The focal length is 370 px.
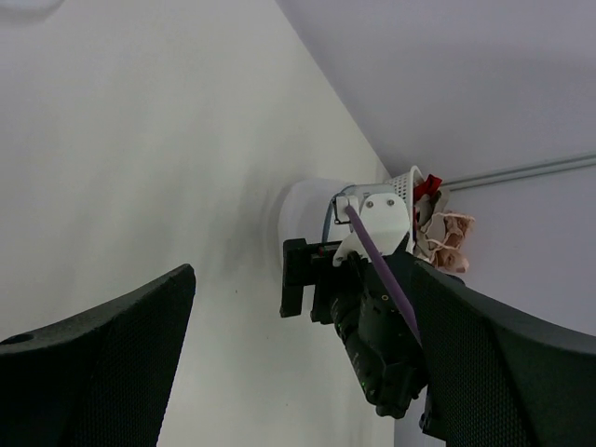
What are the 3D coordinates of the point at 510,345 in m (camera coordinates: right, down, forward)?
(0.044, 0.025, 0.077)

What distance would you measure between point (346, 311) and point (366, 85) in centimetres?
58.5

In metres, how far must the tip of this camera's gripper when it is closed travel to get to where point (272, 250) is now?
0.367

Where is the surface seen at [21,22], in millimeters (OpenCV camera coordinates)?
(-220, -158, 283)

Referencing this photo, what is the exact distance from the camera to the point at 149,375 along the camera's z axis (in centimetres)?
10.6

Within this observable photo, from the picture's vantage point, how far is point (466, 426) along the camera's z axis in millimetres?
98

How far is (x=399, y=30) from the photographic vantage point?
65.0 centimetres

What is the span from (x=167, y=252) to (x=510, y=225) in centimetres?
86.1

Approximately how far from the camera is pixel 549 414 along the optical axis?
0.213ft

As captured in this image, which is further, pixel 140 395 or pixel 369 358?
pixel 369 358

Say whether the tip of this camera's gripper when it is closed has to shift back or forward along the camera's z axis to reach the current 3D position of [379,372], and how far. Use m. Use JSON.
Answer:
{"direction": "forward", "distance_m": 0.119}

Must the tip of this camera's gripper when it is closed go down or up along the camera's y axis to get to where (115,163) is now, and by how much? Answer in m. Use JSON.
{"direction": "up", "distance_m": 0.075}

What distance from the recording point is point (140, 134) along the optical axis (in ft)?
1.178

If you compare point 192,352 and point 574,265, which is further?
point 574,265

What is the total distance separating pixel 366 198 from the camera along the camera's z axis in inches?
12.16

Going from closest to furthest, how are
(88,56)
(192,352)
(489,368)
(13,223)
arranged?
(489,368) → (13,223) → (88,56) → (192,352)

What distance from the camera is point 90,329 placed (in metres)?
0.082

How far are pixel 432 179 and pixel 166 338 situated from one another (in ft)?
2.972

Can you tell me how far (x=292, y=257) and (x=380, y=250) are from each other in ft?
0.267

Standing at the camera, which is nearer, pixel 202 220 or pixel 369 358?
pixel 369 358

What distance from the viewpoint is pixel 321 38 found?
68.3 centimetres

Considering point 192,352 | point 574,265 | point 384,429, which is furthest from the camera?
point 574,265

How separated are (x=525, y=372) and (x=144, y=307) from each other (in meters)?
0.094

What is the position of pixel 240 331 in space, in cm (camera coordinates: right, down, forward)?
(-7.5, 12.7, 43.7)

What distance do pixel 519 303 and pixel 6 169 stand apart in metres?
0.935

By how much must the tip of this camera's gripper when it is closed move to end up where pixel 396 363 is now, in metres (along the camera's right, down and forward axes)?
(0.067, 0.079, 0.106)

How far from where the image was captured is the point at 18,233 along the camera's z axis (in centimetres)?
26.1
